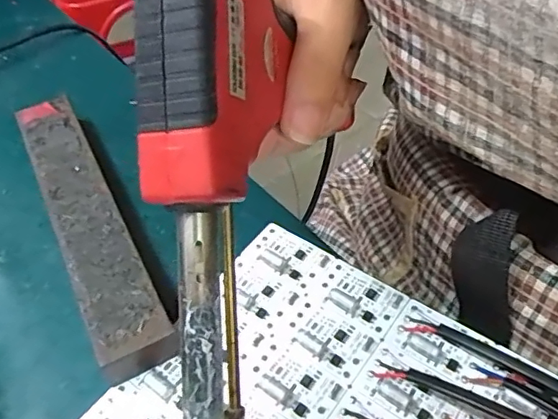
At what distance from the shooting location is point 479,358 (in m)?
0.226

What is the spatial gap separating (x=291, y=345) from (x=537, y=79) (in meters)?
0.147

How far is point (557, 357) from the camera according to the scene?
0.714 feet

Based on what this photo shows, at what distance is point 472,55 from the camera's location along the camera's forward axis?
156 mm

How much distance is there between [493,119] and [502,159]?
1.6 cm

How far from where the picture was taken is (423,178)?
271mm

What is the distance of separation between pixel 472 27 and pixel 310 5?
0.267ft

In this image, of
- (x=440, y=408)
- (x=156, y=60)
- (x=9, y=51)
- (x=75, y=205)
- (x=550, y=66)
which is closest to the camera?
(x=550, y=66)

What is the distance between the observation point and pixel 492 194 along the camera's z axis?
0.239 metres

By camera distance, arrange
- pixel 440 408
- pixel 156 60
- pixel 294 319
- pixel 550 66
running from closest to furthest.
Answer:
pixel 550 66 < pixel 156 60 < pixel 440 408 < pixel 294 319

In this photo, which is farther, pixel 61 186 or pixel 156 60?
pixel 61 186

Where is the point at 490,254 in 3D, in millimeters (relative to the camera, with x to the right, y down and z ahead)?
(84, 18, 217)

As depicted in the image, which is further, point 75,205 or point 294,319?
point 75,205

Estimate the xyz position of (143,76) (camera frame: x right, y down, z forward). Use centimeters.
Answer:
(-4.0, -4.0, 16.5)

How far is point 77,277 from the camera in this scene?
0.801ft

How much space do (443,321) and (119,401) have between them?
14.1 centimetres

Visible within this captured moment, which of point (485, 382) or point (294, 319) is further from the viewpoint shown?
point (294, 319)

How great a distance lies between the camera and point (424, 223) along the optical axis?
265mm

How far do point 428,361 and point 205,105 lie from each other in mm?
141

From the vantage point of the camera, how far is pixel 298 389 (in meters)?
0.222

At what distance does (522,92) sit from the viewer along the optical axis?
0.147m

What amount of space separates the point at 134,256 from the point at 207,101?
116 millimetres

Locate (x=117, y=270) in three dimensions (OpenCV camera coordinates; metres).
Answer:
(-0.072, 0.027, 0.246)
